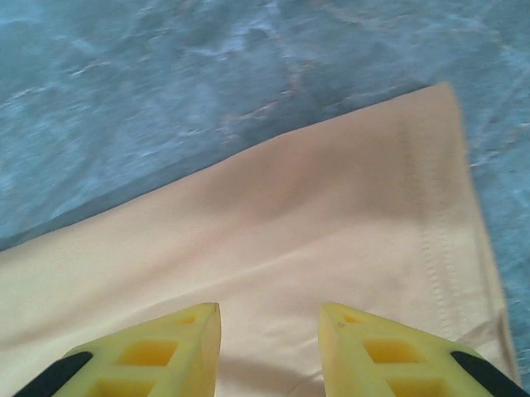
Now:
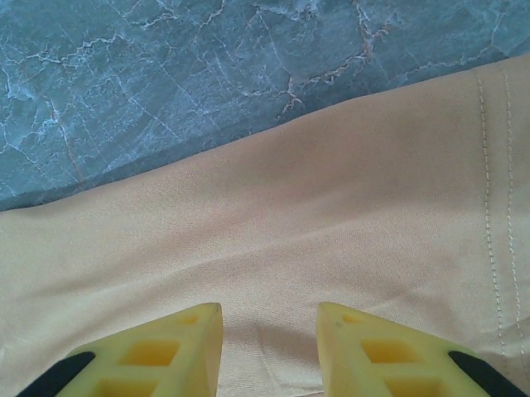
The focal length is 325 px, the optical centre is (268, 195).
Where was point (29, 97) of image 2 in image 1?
out of view
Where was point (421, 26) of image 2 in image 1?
[342, 60]
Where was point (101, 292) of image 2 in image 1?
[59, 339]
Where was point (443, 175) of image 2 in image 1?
[380, 199]
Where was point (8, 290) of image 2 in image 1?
out of view
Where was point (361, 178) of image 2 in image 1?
[303, 207]
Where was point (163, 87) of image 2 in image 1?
[101, 131]
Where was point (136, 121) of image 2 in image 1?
[77, 167]
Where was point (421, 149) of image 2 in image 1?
[356, 176]
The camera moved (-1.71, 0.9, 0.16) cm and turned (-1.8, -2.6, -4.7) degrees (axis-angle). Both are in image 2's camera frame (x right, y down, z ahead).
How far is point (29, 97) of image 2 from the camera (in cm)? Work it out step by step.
Same point in image 1: out of view, so can't triangulate
Depth by eye ≈ 14.7 cm
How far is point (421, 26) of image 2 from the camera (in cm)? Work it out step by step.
Same point in image 1: (342, 60)
Lens distortion: small
With the camera's turn undone = (342, 60) rotated by (1.8, 2.6, 4.7) degrees = (370, 53)
Shift in x = 370 − 421 = -51 px
Pixels from centre = 370 − 268 = 102 px
Depth = (focal length × move right − pixels from centre × move ahead) ÷ shift = (325 × (-1.71) − 102 × 0.16) ÷ (-51) = (-555.75 − 16.32) ÷ (-51) = -572.07 ÷ (-51) = 11.2 cm
